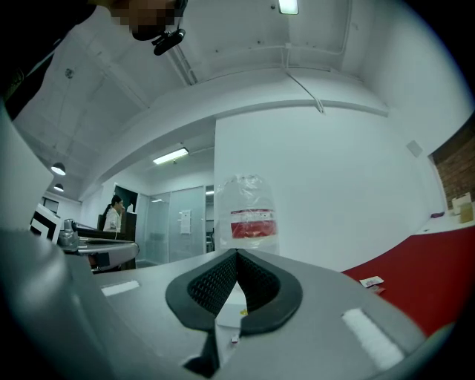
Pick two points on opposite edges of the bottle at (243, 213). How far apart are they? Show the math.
Physical size ≈ 22.6 cm
Endpoints: (217, 213), (274, 213)
Size in the image = 274 - 217 = 57 px
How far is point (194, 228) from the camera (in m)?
2.677
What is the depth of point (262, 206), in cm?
39.9
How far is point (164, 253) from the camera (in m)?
2.625
